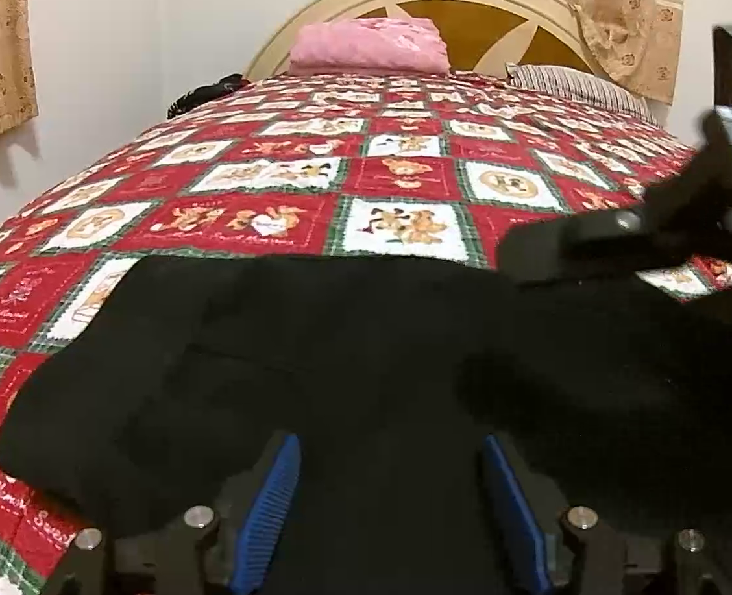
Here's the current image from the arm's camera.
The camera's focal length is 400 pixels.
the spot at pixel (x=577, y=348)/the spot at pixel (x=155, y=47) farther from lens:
The spot at pixel (x=155, y=47)
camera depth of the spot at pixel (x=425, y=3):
1337 millimetres
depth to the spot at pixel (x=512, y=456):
89 millimetres
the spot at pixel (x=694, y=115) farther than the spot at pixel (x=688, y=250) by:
1265 millimetres
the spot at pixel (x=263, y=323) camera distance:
139 millimetres
